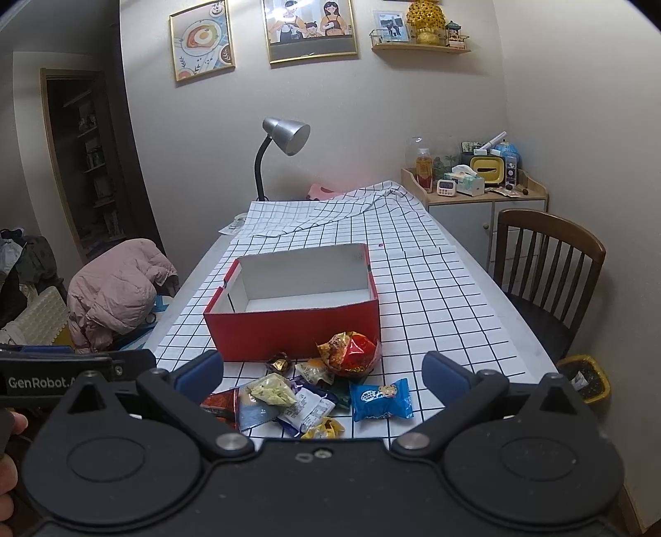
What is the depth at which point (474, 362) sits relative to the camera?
17.19 inches

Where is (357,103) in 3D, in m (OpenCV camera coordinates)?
(0.141, -0.776, 1.185)

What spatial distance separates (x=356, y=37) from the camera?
1.020m

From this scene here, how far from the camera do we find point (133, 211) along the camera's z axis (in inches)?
98.14

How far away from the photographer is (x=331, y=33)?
1012 millimetres

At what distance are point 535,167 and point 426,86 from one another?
2.018 feet

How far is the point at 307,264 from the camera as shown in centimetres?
64.7

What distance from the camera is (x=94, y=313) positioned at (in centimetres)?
96.3

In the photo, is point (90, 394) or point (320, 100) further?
point (320, 100)

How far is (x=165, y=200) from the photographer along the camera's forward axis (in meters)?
1.364

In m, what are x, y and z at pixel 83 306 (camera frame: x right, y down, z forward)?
(-0.992, 0.103, 0.981)

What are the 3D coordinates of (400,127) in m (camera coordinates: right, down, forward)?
(0.342, -0.690, 1.232)

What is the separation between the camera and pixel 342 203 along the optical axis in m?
1.181

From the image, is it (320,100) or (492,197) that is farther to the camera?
(320,100)

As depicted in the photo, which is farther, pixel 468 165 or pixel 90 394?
pixel 468 165

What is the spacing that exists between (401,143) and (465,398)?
139.7 cm

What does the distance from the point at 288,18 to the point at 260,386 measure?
1.408 metres

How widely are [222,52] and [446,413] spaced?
150.1cm

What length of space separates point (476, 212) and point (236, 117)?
3.587ft

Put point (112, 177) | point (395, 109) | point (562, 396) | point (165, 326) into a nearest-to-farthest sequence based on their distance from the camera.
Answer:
1. point (562, 396)
2. point (165, 326)
3. point (395, 109)
4. point (112, 177)

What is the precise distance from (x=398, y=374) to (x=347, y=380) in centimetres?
8.0

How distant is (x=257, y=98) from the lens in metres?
1.162

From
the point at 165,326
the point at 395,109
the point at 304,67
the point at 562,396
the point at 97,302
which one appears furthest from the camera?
the point at 395,109
